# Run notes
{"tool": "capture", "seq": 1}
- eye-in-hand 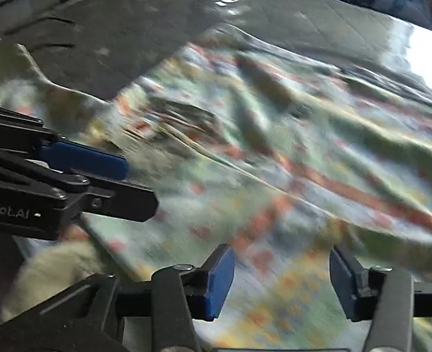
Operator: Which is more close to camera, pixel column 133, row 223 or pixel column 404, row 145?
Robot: pixel column 133, row 223
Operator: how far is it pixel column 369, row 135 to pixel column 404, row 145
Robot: 0.030m
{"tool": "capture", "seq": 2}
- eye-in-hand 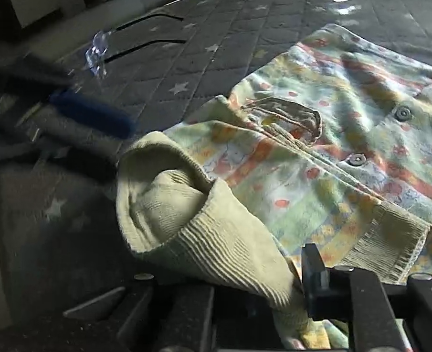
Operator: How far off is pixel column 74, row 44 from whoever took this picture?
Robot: 3.134m
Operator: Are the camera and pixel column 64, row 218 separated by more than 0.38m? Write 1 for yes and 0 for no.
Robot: 0
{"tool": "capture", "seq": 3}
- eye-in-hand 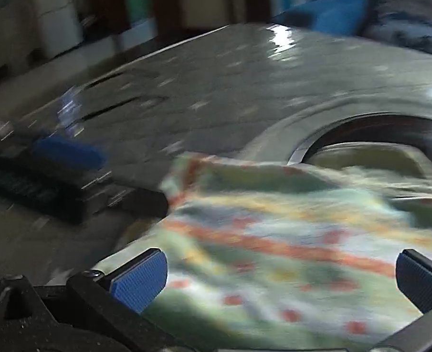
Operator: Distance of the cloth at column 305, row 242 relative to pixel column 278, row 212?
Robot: 0.036m
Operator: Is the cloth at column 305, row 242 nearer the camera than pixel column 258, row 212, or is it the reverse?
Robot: the cloth at column 305, row 242
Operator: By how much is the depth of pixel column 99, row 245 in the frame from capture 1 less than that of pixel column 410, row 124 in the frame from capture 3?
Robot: 0.150m
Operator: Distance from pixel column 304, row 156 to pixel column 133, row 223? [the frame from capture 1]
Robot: 0.133m
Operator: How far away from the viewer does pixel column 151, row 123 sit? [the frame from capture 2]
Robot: 0.358m
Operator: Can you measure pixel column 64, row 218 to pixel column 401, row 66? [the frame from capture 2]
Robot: 0.362m
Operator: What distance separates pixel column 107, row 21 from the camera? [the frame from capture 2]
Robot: 3.343m
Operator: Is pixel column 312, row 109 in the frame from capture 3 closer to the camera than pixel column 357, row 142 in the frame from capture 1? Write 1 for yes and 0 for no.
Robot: 0
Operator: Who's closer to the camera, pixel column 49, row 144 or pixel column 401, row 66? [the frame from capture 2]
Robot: pixel column 49, row 144
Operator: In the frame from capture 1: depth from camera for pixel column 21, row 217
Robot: 0.117m
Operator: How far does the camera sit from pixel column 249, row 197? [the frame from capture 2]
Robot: 0.232m
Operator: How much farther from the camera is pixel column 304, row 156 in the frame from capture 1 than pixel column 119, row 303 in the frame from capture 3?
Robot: 0.178m
